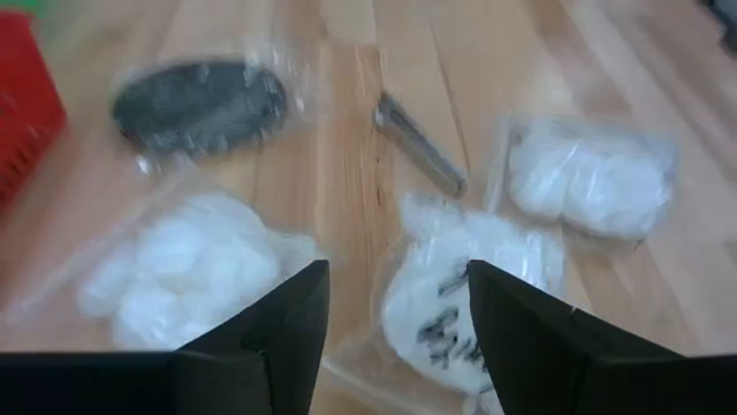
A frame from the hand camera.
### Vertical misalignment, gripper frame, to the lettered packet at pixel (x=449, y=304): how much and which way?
down: 2.5 centimetres

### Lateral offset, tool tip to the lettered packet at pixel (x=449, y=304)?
right: 1.9 centimetres

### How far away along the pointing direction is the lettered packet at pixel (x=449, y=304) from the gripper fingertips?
2.2 centimetres

